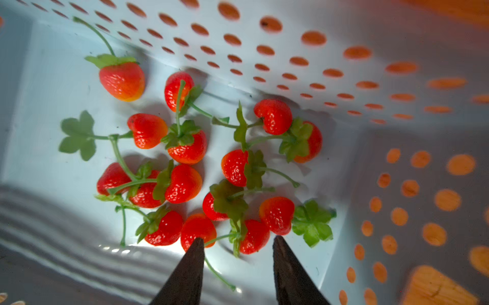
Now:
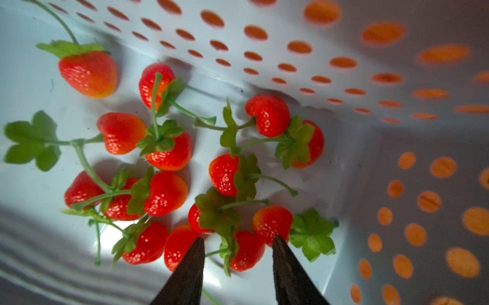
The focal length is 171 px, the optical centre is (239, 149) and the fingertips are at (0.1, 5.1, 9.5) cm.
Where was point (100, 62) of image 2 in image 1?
[132, 71]
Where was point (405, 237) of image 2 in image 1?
[391, 220]
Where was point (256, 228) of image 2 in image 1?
[262, 216]
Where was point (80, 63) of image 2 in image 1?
[117, 72]
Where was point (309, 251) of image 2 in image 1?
[310, 237]
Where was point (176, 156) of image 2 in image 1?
[194, 151]
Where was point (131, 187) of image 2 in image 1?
[156, 176]
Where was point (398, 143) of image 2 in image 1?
[386, 141]
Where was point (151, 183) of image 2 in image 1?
[172, 174]
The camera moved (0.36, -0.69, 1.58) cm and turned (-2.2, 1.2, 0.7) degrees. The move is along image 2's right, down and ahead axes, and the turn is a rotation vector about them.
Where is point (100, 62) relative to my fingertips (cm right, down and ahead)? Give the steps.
In image 1: (132, 71)
Lens distortion: small
Corrected for the turn = (132, 71) rotated by (2.2, -1.2, -0.7) degrees = (124, 63)
Disparity in x = 124 - 100 = 24 px
Pixels from centre = 124 - 239 = -115 px
Depth = (focal length * move right - pixels from centre * move ahead) / disparity = (171 * 0.36 - (-115) * 1.58) / 24 = (61.56 - (-181.7)) / 24 = 243.26 / 24 = 10.1 cm
Right of the camera ≈ -8.2 cm
Down from the camera ≈ -4.9 cm
Offset = (right, down, depth) - fingertips = (-8.2, -4.9, 10.1) - (0.1, 5.1, 9.5) = (-8.3, -10.0, 0.6) cm
Would the fingertips close on that exact spot? no
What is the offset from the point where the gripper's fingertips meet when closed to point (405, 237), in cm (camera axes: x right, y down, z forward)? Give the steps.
In image 1: (391, 220)
Lens distortion: small
Corrected for the turn = (391, 220) rotated by (2.2, -1.2, -0.7) degrees = (383, 209)
Disparity in y = 209 - 237 = -28 px
Pixels from centre = 209 - 149 = 60 px
Depth = (focal length * move down - pixels from centre * move ahead) / disparity = (171 * (-0.69) - 60 * 1.58) / (-28) = (-117.99 - 94.8) / (-28) = -212.79 / (-28) = 7.6 cm
Right of the camera ≈ 7.4 cm
Down from the camera ≈ 3.7 cm
Offset = (right, down, depth) - fingertips = (7.4, 3.7, 7.6) - (0.1, 5.1, 9.5) = (7.3, -1.4, -1.9) cm
Would the fingertips close on that exact spot? no
